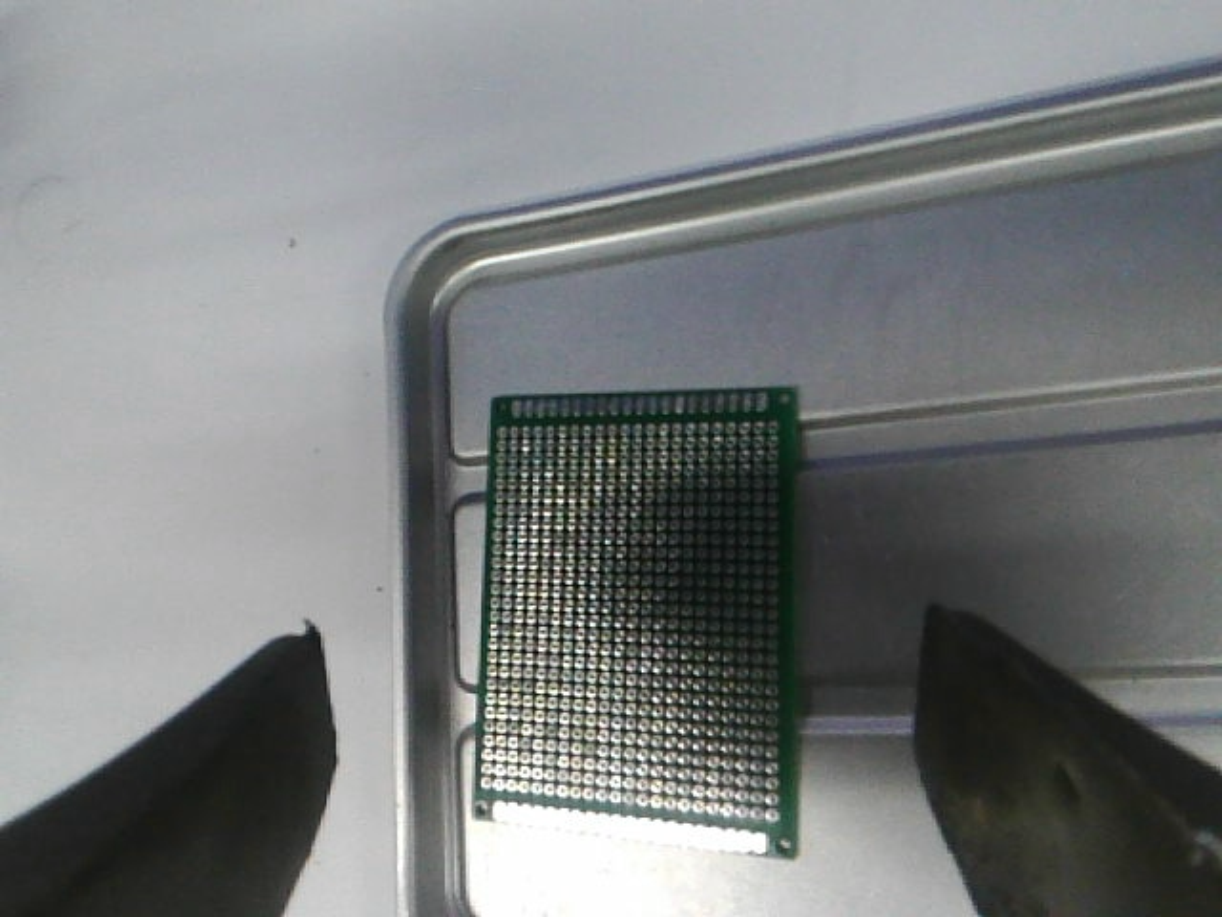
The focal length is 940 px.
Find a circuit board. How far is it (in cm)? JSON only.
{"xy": [638, 692], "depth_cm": 17.3}
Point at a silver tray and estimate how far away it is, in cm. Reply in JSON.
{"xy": [982, 295], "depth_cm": 16.6}
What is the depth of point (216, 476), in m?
0.21
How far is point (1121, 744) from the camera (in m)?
0.08
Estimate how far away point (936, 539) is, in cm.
16.3
